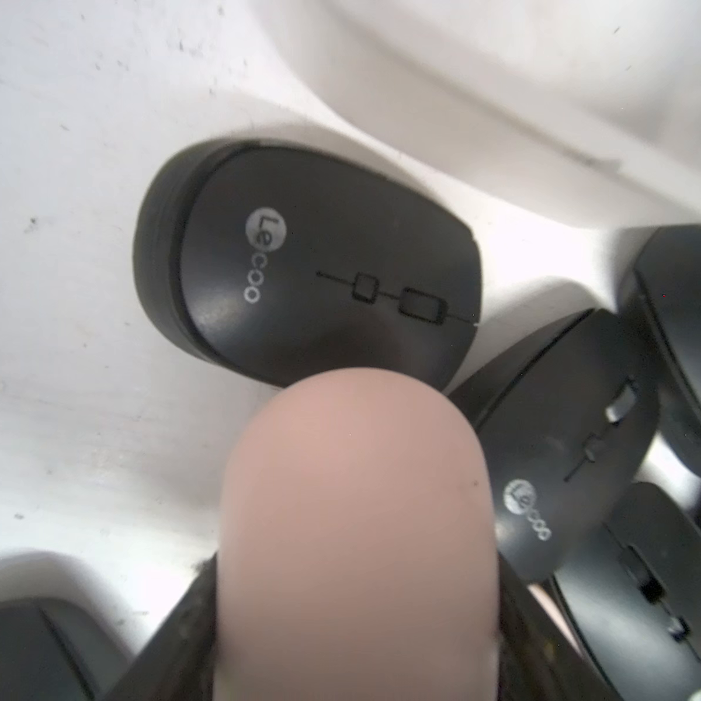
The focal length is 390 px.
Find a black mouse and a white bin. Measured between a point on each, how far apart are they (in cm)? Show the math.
Black mouse: pixel (304, 269), depth ≈ 9.2 cm
White bin: pixel (674, 100), depth ≈ 13.2 cm
Gap in the image plane ≈ 13.4 cm
Depth gap = 13.2 − 9.2 = 4.0 cm
Distance = √(gap in the image plane² + depth gap²) = √(13.4² + 4.0²) = 14.0 cm
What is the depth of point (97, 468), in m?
0.117
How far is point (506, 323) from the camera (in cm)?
13.7
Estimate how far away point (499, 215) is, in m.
0.131
